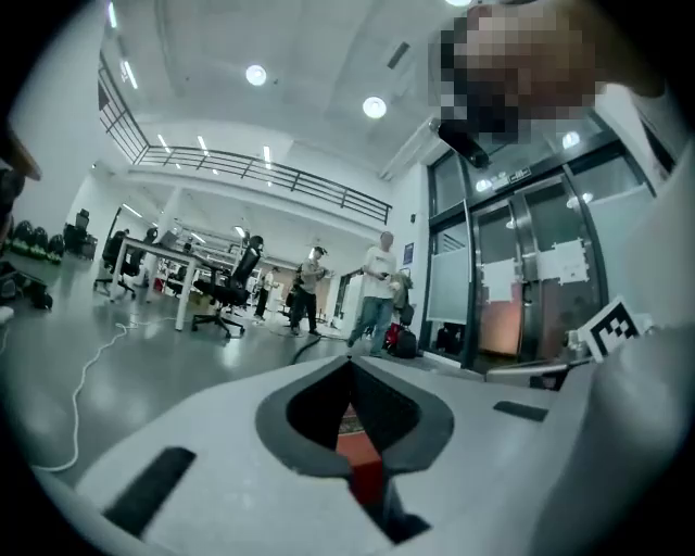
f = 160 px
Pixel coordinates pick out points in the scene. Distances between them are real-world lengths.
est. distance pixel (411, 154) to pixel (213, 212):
5.6 meters
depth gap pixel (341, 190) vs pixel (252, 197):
1.0 meters
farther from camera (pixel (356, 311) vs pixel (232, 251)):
pixel (356, 311)
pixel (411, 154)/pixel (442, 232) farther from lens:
pixel (411, 154)
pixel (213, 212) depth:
3.7 meters
